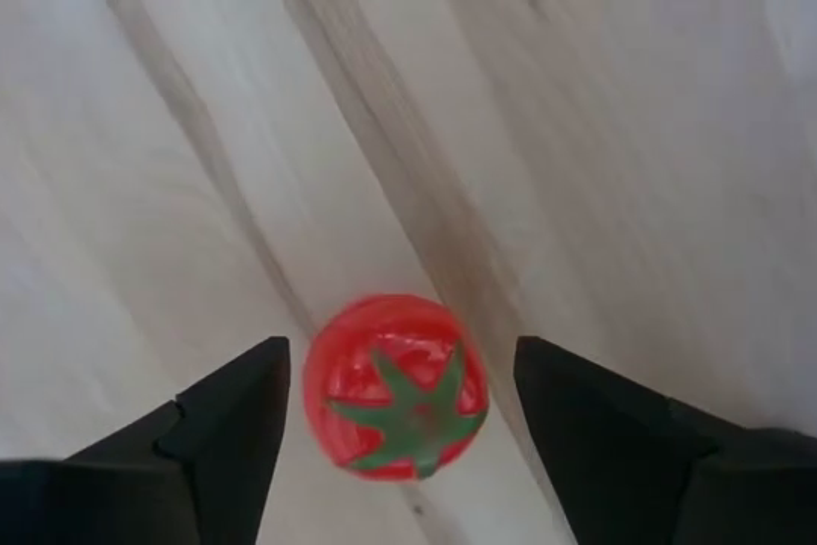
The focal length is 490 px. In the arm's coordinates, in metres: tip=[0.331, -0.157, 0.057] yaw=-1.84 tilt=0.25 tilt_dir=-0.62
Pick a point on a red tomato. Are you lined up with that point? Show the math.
Red tomato: pixel (395, 386)
Spot straight below the gripper: (396, 343)
Error right in the picture ≈ 0.000 m
Error up in the picture ≈ -0.010 m
Picture right, in the arm's axes = (cos(yaw), sin(yaw)) = (cos(-1.84), sin(-1.84)) = (-0.266, -0.964)
Picture up, in the arm's axes = (-sin(yaw), cos(yaw)) = (0.964, -0.266)
Move = error right · picture right + error up · picture up = 0.000 · (-0.266, -0.964) + (-0.010) · (0.964, -0.266) = (-0.010, 0.003) m
Target = tip + move = (0.331, -0.157) + (-0.010, 0.003) = (0.321, -0.154) m
Distance to move = √((-0.010)² + 0.003²) = 0.010 m
Lined up (within 0.02 m)? 0.010 < 0.02, so yes
